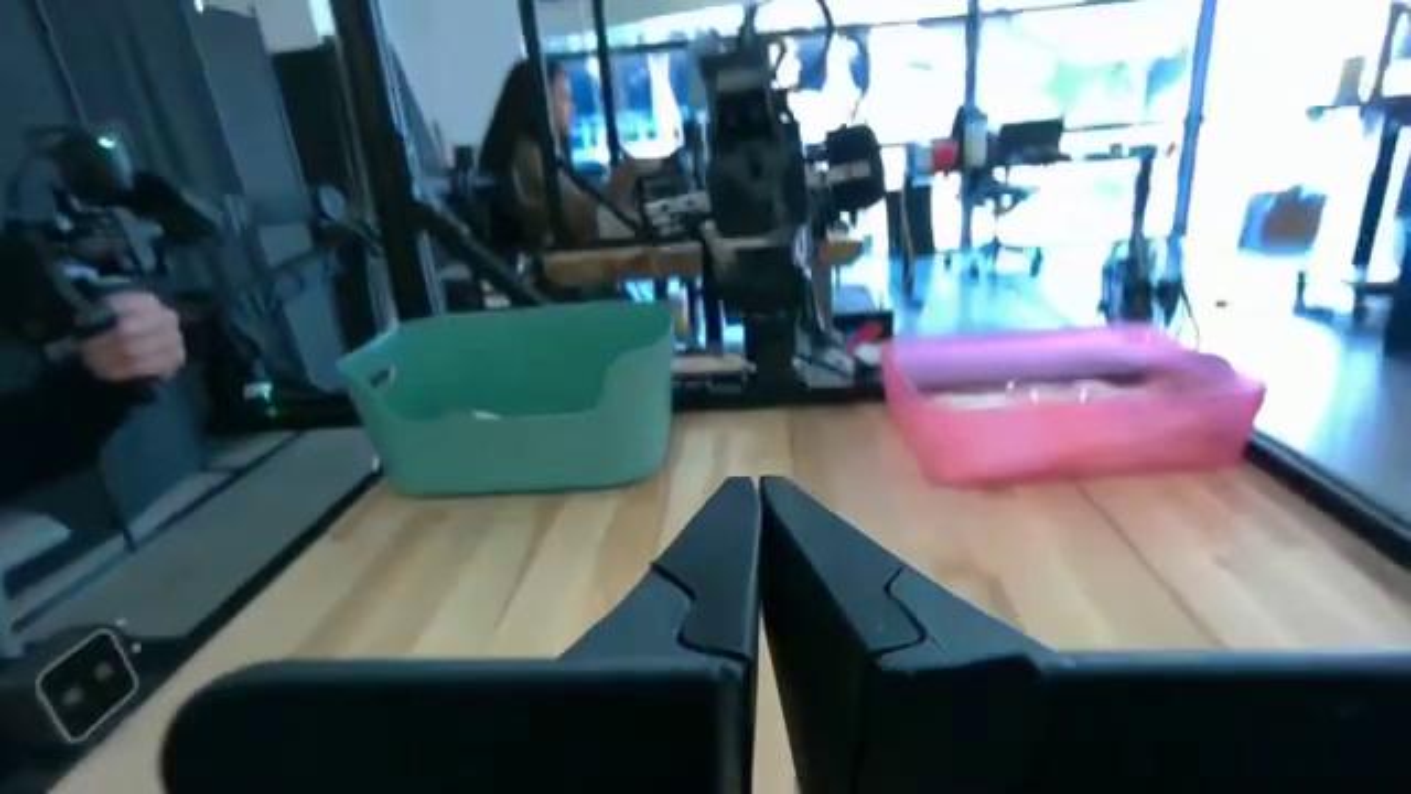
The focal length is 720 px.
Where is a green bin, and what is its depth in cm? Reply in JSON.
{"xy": [453, 376], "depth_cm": 73.0}
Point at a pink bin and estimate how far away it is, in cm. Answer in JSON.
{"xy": [1085, 400], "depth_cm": 52.0}
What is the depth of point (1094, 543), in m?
0.465
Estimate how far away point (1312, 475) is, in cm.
48.9
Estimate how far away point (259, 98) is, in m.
3.064
